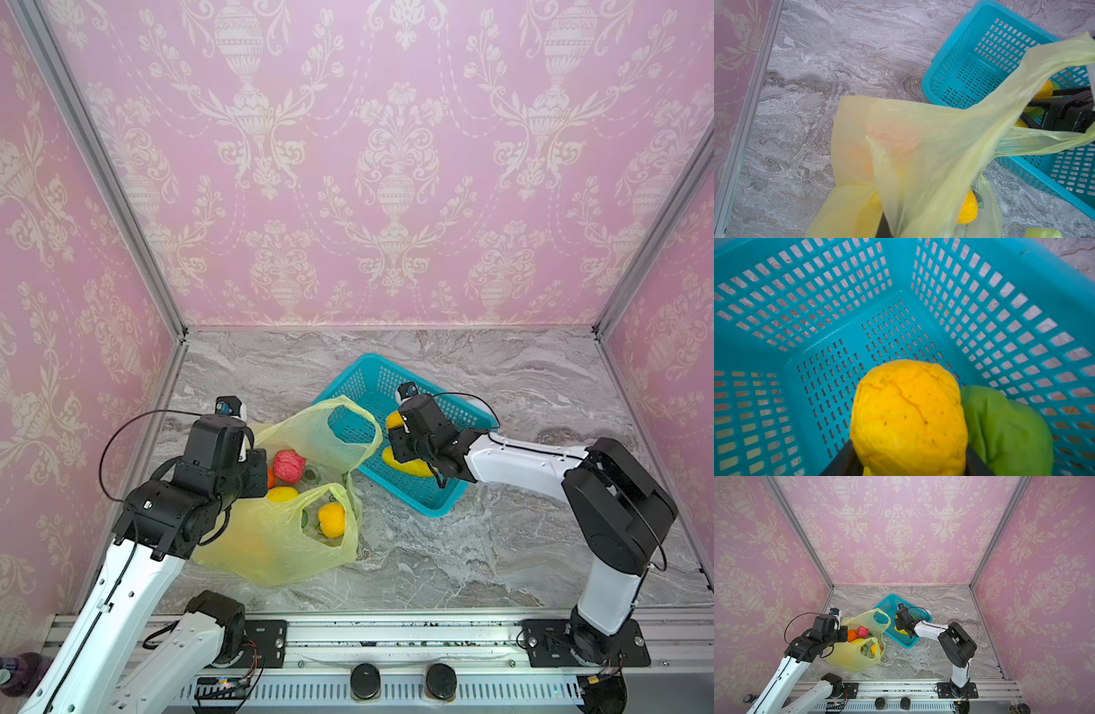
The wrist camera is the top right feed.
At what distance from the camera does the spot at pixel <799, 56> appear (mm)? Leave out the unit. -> 353
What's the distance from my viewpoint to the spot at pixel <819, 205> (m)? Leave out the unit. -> 0.271
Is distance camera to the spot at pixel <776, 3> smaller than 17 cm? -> no
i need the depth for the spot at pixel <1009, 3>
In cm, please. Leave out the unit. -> 49.8
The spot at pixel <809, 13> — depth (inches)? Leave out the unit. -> 15.5
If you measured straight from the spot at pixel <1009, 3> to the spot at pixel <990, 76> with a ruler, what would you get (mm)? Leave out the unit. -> 275
